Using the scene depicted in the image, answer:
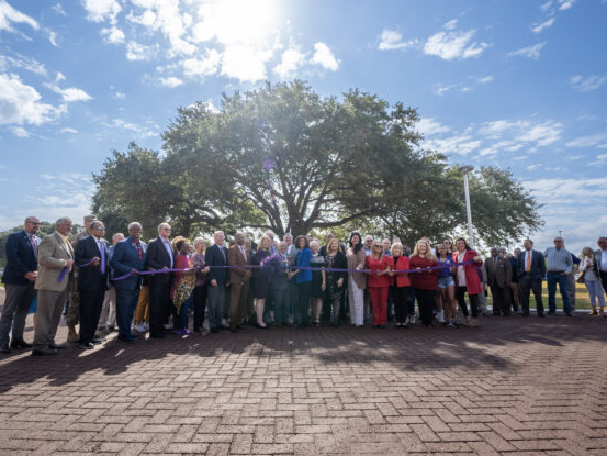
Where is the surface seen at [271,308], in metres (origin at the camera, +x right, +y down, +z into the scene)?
(-0.81, 1.98, 9.37)

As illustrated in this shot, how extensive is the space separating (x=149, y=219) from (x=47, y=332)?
16328mm

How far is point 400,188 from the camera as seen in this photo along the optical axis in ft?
60.8

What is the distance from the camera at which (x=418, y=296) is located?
9164 millimetres

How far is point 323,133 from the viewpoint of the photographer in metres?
17.2

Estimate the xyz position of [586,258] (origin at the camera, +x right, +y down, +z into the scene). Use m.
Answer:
(8.44, 0.89, 11.57)

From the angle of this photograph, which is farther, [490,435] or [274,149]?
[274,149]

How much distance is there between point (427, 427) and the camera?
3134 mm

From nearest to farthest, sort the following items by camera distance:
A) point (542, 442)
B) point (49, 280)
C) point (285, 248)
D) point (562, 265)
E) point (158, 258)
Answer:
point (542, 442) < point (49, 280) < point (158, 258) < point (285, 248) < point (562, 265)

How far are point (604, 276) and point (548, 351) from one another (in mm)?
6411

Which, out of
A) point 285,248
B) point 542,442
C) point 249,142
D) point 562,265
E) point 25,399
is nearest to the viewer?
point 542,442

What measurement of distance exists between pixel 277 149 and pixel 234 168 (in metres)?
2.44

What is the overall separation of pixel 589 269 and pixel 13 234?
14.4 meters

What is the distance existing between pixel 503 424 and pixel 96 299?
634cm

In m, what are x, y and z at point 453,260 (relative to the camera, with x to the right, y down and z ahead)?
(3.76, 0.81, 9.58)

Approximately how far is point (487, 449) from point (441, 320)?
276 inches

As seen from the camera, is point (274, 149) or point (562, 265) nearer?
point (562, 265)

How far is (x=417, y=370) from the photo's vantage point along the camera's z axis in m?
4.91

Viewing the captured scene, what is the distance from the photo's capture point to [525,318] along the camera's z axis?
11018mm

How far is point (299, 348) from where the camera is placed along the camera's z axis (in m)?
6.30

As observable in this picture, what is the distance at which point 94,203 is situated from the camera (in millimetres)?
45987

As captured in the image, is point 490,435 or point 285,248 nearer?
point 490,435

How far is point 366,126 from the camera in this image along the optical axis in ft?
56.4
